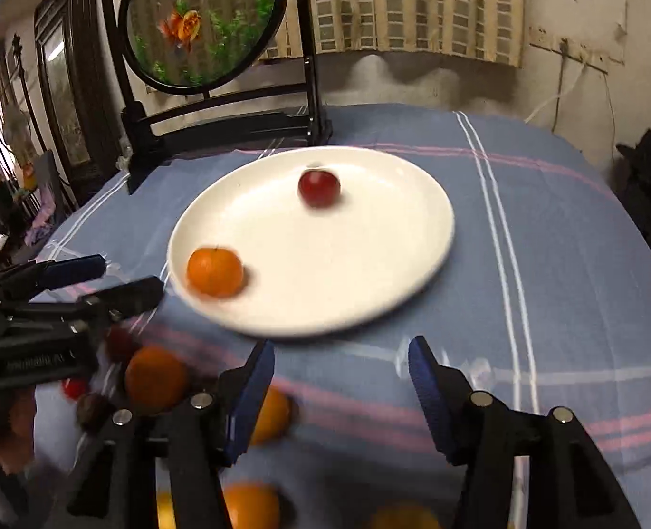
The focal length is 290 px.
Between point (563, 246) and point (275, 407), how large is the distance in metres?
0.273

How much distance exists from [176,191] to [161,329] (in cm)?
23.6

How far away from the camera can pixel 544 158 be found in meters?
0.308

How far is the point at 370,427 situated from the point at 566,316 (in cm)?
16.7

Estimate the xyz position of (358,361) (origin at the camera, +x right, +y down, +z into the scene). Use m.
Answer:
(0.020, 0.062, 0.178)

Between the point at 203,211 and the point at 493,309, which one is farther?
the point at 203,211

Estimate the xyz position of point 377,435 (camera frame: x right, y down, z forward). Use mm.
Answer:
(28, 97, 143)

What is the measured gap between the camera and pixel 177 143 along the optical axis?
1.444 feet

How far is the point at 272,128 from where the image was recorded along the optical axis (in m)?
0.400

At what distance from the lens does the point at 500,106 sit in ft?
2.488

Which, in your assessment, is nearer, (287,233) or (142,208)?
(287,233)

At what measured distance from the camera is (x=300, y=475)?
13.3 cm

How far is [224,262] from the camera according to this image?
0.673 feet

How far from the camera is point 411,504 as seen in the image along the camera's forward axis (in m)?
0.111

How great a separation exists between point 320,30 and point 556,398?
972 mm

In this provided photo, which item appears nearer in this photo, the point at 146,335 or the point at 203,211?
the point at 146,335

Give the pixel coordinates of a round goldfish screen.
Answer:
(200, 20)

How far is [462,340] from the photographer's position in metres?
0.175
